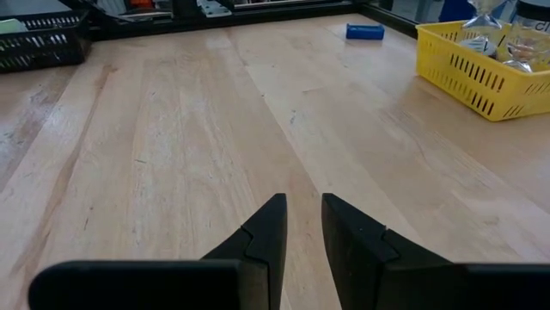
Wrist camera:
the blue block at (365, 32)/the yellow tray at (481, 72) farther from lens:
The blue block
the surface at (464, 226) depth estimate:
7in
further back: the surface at (519, 57) or the surface at (60, 53):
The surface at (60, 53)
